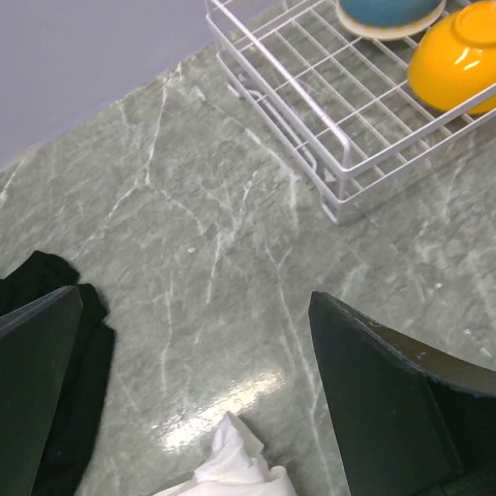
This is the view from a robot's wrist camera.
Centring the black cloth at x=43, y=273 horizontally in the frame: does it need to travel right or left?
right

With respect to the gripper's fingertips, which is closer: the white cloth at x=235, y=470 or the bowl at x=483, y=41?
the white cloth

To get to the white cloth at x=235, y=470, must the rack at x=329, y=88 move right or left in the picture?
left

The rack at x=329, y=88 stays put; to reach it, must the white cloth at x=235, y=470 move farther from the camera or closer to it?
farther

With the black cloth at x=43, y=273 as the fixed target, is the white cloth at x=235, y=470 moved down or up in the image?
up

